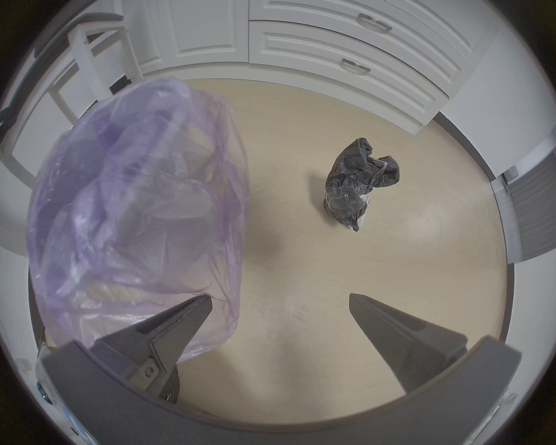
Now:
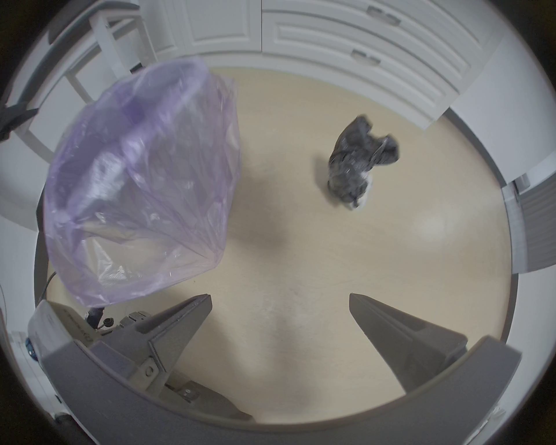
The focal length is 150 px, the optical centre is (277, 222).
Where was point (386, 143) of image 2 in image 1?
[386, 166]
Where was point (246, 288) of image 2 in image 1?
[249, 318]
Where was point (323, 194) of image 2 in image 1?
[320, 214]
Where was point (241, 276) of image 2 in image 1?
[242, 307]
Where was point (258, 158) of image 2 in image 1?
[250, 180]
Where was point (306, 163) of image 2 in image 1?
[301, 182]
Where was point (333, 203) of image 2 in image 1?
[331, 223]
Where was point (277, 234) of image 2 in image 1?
[276, 261]
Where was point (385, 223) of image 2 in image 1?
[383, 237]
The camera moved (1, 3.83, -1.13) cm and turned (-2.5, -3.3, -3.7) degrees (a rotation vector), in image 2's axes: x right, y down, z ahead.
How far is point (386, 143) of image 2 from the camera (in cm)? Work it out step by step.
Match in image 1: (386, 166)
Lens distortion: too large to triangulate
Estimated depth ≈ 17.6 cm
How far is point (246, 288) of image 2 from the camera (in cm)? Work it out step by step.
Match in image 1: (249, 318)
Lens distortion: too large to triangulate
Estimated depth ≈ 27.0 cm
